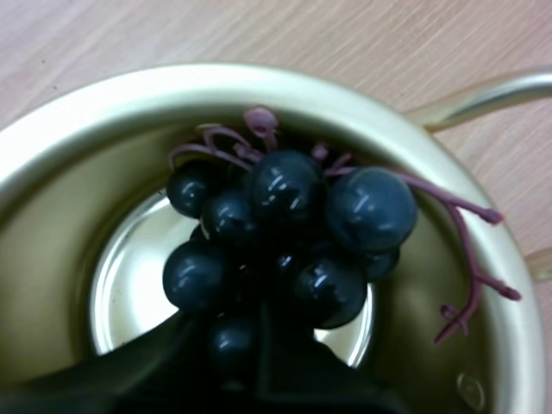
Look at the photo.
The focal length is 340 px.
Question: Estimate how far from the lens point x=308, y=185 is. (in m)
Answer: 0.076 m

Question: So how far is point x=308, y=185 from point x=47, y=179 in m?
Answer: 0.059 m

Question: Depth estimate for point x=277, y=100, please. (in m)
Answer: 0.072 m

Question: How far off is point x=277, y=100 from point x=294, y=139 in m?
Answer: 0.011 m

